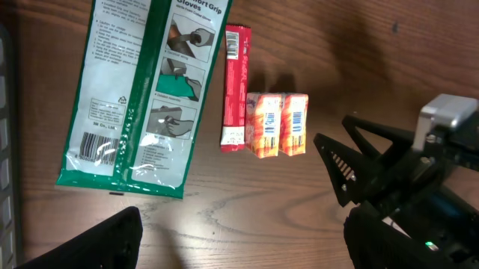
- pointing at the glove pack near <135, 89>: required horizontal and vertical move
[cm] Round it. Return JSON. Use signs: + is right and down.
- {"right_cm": -12, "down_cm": 0}
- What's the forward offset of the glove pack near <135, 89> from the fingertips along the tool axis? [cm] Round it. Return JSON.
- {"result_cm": 19}
